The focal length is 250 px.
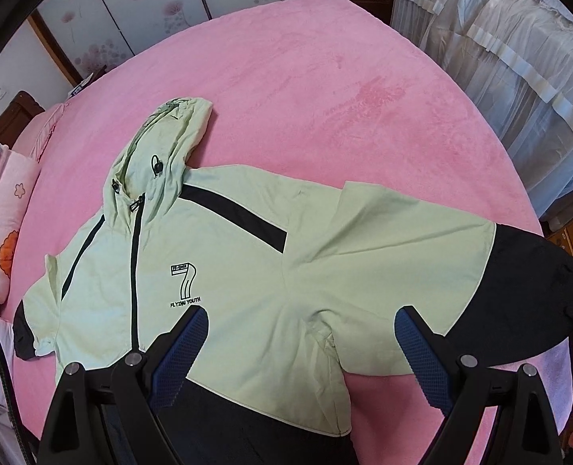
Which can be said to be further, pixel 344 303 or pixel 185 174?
pixel 185 174

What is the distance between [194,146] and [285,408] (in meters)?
0.384

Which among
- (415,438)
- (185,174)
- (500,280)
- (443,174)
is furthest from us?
(185,174)

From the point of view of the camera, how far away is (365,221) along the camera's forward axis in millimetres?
256

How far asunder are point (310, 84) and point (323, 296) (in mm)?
389

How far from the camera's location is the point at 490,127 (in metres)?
0.307

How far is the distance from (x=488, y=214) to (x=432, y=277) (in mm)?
138

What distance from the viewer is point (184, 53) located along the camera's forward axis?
66.2 centimetres

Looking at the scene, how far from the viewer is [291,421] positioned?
7.90 inches

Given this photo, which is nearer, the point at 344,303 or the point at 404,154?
the point at 344,303

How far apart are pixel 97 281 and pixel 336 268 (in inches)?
15.15

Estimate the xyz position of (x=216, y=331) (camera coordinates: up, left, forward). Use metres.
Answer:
(-0.113, 0.081, 0.259)

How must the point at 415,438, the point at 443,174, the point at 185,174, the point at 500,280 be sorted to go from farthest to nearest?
the point at 185,174, the point at 443,174, the point at 500,280, the point at 415,438

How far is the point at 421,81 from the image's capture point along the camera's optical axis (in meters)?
0.364

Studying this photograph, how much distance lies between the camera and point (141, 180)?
1.238 feet

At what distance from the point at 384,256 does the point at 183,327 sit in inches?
8.54

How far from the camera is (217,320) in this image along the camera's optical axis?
26.5cm

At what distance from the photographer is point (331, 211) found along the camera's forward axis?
286 mm

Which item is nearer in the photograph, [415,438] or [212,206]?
[415,438]

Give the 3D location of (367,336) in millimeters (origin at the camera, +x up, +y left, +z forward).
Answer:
(-100, -77, 213)

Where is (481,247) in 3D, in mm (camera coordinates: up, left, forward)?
(-16, -241, 235)

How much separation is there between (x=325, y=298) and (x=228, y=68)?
58.5cm

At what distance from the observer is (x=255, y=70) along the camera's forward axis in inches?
18.69
